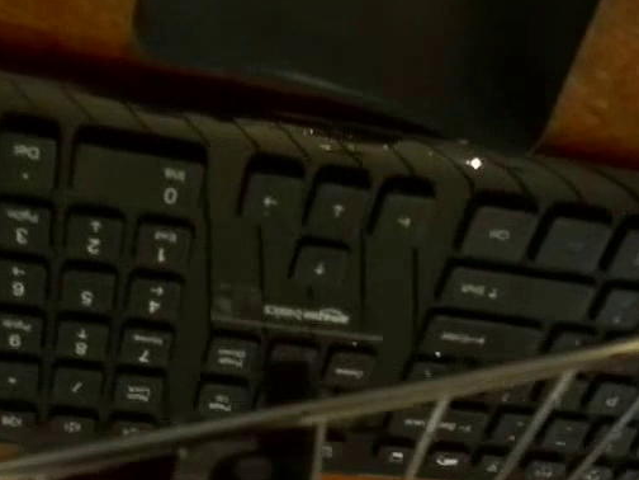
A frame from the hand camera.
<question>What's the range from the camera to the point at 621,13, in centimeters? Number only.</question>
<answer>25.1</answer>
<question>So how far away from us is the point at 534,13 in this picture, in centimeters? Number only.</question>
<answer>23.6</answer>
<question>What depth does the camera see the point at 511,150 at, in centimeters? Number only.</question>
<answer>26.0</answer>
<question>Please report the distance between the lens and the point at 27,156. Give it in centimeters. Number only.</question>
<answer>24.0</answer>
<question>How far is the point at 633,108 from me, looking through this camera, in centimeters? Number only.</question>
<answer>27.0</answer>
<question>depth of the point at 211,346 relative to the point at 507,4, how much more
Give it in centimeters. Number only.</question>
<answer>4.9</answer>
